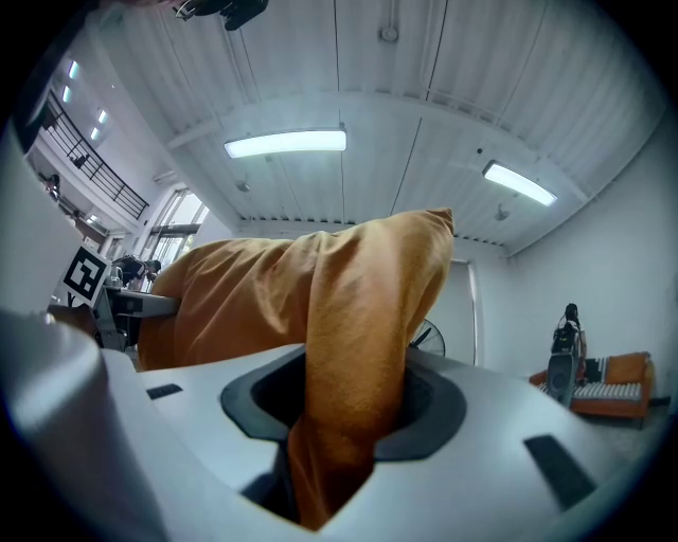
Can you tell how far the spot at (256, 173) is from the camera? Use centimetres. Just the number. 179.8
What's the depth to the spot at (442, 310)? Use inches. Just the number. 95.3
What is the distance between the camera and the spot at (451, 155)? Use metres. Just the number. 1.267
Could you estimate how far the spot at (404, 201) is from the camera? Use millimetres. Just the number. 2059
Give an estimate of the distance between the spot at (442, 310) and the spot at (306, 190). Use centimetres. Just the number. 289.1
